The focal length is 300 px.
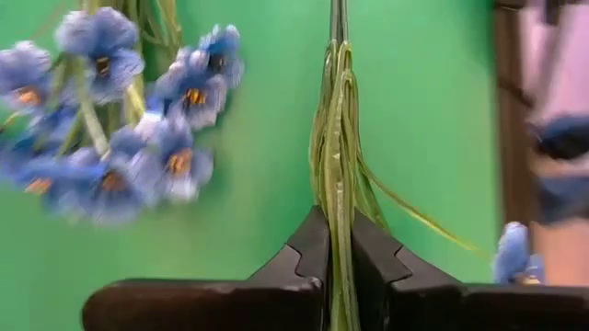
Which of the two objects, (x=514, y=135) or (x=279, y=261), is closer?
(x=279, y=261)

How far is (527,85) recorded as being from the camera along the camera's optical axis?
185 mm

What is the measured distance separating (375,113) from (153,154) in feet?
0.398

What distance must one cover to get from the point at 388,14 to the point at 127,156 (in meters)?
0.166

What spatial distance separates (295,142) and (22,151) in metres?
0.126

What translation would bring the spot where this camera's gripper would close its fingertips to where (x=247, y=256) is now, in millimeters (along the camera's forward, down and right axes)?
(51, 28, -37)

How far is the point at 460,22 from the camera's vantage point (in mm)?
187

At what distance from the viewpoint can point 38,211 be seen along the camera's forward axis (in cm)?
15.0

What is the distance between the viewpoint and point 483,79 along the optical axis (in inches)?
7.31

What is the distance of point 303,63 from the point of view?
0.173 metres

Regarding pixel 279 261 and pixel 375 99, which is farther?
pixel 375 99

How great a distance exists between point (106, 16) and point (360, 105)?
12.8 cm

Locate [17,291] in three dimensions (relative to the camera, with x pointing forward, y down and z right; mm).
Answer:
(146, 60, -138)

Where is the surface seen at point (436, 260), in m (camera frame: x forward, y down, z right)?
(0.172, 0.054, 0.081)

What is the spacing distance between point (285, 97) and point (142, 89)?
0.240 feet

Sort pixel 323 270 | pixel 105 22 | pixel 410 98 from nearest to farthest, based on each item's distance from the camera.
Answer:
pixel 323 270, pixel 105 22, pixel 410 98

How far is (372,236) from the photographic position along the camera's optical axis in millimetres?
79

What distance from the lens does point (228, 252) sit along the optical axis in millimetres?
159

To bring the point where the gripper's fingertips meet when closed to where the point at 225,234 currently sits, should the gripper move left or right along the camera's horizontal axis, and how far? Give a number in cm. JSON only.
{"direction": "left", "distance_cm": 4.8}

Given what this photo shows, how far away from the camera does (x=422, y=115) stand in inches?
7.04

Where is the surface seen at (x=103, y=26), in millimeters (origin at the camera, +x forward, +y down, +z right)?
(116, -56, -76)

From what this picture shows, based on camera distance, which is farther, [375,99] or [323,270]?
[375,99]

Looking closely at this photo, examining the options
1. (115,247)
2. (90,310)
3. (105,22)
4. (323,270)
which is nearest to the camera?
(90,310)

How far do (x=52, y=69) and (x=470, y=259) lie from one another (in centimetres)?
23.2

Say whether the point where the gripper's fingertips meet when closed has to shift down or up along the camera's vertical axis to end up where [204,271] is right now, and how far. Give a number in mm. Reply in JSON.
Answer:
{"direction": "down", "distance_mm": 36}

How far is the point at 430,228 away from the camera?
0.174m

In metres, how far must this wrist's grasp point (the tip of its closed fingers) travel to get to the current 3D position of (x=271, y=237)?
0.061
